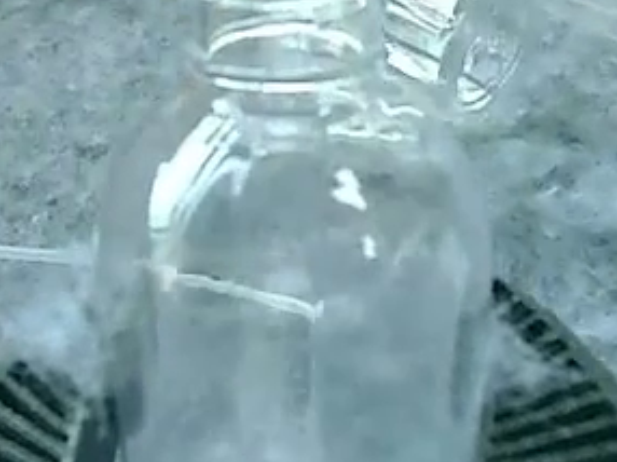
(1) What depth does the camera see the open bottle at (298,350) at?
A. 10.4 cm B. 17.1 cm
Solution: A. 10.4 cm
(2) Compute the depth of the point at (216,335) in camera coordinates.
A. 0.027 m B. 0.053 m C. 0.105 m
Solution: C. 0.105 m
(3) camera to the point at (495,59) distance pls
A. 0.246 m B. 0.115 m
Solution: A. 0.246 m
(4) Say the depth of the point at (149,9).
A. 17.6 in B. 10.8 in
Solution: B. 10.8 in
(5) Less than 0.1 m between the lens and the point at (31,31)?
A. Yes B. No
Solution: B. No
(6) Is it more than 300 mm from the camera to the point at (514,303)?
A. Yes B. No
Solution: B. No
